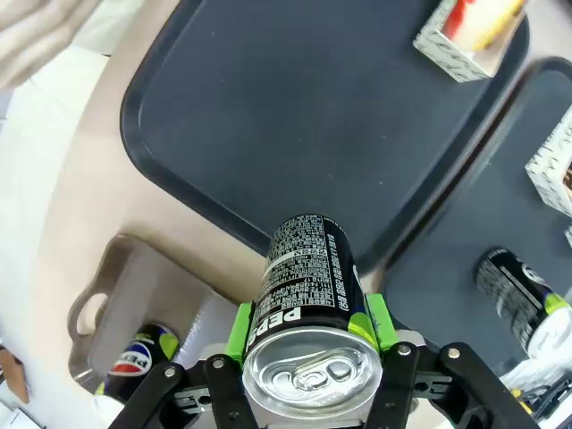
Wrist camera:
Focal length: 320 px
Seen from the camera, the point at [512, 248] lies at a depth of 10.9 inches.
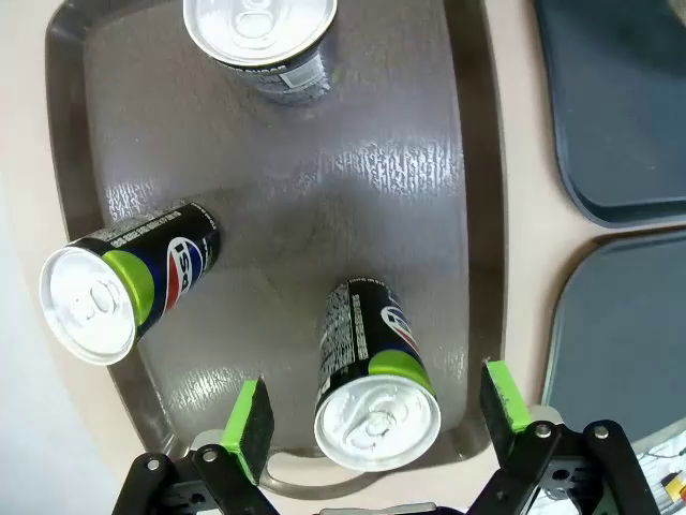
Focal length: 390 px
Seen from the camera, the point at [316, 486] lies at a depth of 11.2 inches.
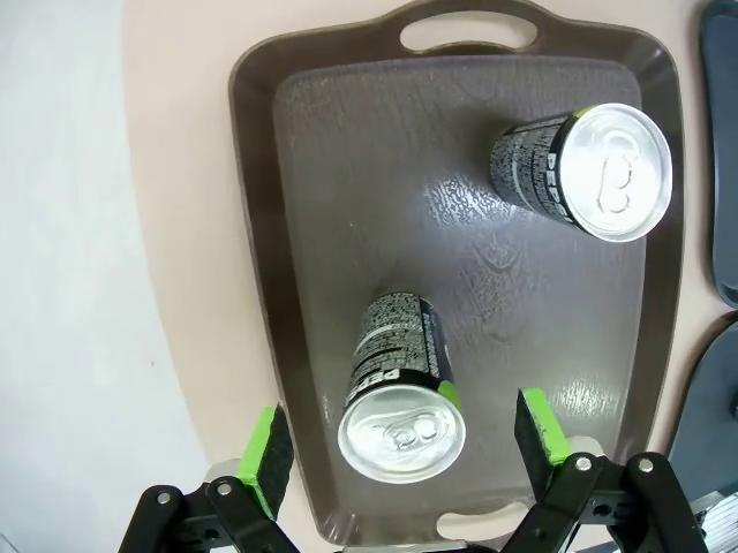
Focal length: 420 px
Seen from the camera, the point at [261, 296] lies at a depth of 9.7 inches.
